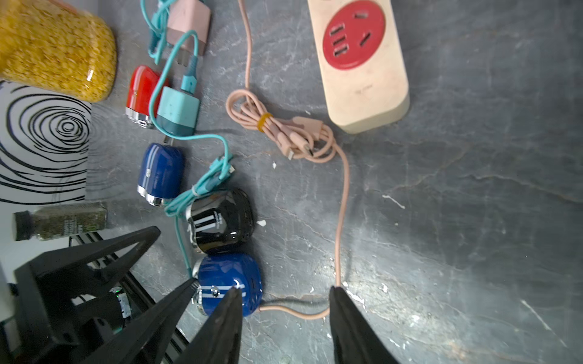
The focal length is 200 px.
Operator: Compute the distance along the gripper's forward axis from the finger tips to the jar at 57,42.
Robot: I'd say 11.0 in.
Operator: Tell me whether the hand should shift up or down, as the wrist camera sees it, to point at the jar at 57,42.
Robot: Up, in its own frame.
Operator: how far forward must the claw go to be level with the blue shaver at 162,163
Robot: Around 6.3 in to go.
